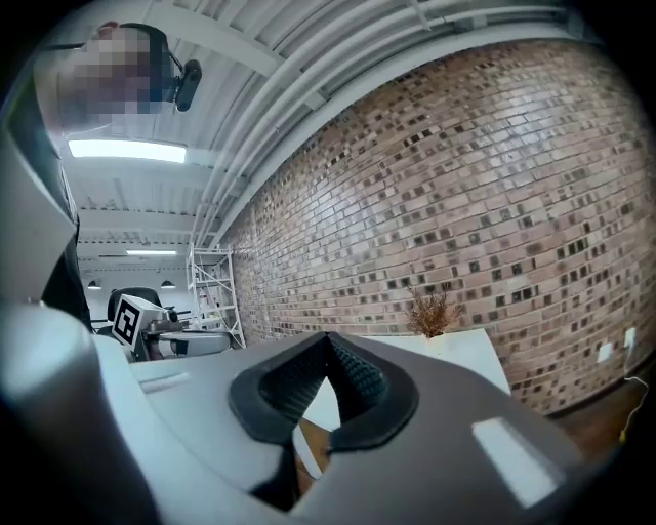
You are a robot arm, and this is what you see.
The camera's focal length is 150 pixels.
**Question:** the depth at the point at [383, 254]? Report lengths in m. Round it.
**Answer:** 0.8

**Question:** Please give distance of the point at [253, 231] from the point at [241, 288]. Report lengths in m. Round it.
**Answer:** 0.9

**Question:** Estimate the true distance between the point at [298, 185] and the point at [383, 254]. Report lengths in m. Round it.
**Answer:** 0.9

**Question:** Tell me the distance between the point at [392, 248] and the point at [311, 172]. Report lengths in m. Round it.
**Answer:** 0.9

**Question:** How much farther into the scene does the point at [241, 288] lie than the point at [253, 231]? Report lengths in m. Round it.
**Answer:** 0.3

